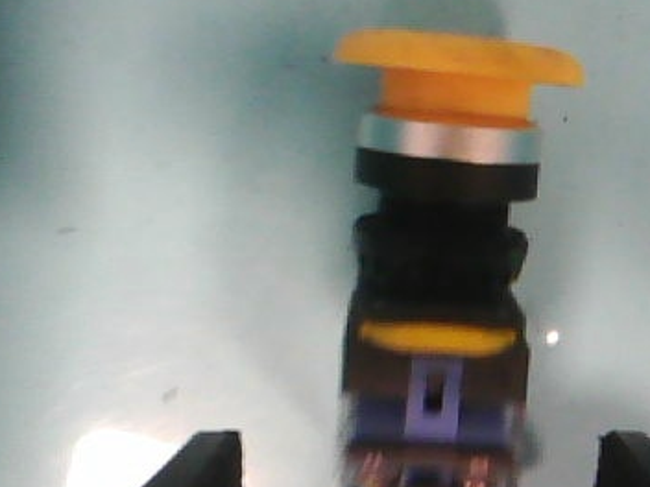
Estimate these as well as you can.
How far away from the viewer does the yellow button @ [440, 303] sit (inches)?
5.6 inches, roughly.
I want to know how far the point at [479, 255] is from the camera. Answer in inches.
Maybe 5.5 inches.
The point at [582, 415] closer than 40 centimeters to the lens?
Yes.
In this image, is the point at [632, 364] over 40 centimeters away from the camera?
No.
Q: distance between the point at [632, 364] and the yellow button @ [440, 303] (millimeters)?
Straight line: 60 millimeters.
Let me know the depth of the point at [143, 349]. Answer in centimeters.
It's 18.5 centimeters away.
